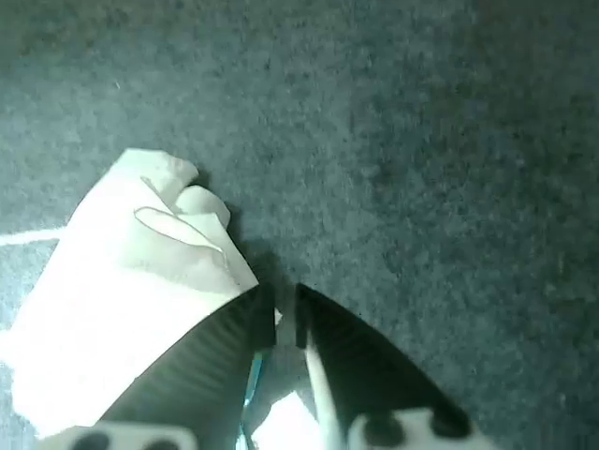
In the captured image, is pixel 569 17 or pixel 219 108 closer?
pixel 569 17

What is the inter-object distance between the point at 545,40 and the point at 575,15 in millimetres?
22

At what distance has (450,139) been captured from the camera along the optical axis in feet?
0.82

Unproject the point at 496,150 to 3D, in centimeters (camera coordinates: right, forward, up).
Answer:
(11.3, 24.2, 4.3)

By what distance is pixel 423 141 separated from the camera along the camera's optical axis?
25.3cm

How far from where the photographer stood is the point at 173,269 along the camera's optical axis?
0.780 ft

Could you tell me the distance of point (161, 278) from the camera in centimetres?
23.9

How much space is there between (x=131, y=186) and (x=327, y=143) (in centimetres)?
12.4

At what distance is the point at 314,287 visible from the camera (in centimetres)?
26.2

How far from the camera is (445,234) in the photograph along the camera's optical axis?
0.24 metres

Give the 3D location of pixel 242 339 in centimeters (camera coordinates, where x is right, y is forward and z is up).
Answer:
(-1.4, 10.7, -2.9)

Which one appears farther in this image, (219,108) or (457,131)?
(219,108)

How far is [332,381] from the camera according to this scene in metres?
0.09

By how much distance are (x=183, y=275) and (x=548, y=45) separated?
0.797ft

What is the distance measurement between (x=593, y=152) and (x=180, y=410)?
0.807 ft

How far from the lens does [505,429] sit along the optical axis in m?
0.23

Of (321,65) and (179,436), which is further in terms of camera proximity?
(321,65)
